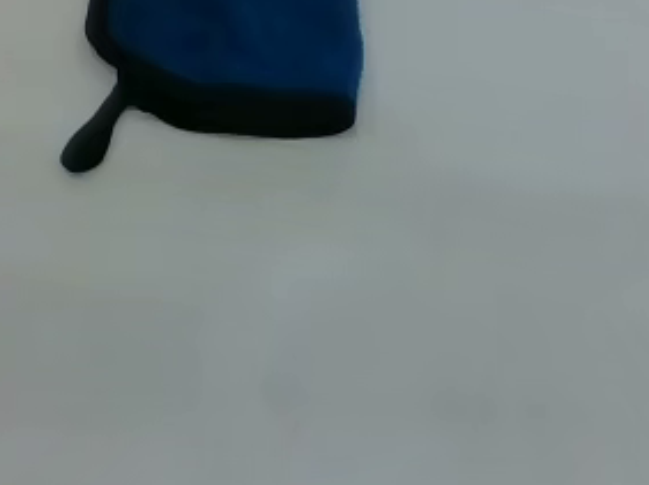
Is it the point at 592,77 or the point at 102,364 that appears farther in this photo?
the point at 592,77

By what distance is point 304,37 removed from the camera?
0.578 m

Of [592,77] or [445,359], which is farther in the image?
[592,77]

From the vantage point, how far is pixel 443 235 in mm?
540

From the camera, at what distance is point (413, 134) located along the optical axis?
56.4 cm

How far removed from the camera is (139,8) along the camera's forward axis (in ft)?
1.916

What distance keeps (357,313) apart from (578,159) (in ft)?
0.370

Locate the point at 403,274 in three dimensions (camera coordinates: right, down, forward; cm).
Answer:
(3.0, 1.2, 53.1)

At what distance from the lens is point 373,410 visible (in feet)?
1.648

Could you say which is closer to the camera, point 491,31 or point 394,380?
point 394,380

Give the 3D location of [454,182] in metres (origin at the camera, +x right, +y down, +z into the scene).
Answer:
(0.051, -0.024, 0.553)

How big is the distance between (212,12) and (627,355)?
219mm

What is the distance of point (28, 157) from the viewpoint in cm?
55.4

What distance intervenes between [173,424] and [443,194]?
5.54 inches

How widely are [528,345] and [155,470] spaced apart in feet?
0.471

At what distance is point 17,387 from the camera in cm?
50.4

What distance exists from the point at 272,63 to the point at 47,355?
0.152m

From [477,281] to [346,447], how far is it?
0.277ft

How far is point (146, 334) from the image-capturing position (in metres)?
0.516

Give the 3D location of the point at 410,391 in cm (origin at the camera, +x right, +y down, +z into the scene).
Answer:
(3.1, 5.4, 50.6)

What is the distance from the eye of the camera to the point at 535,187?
552 millimetres
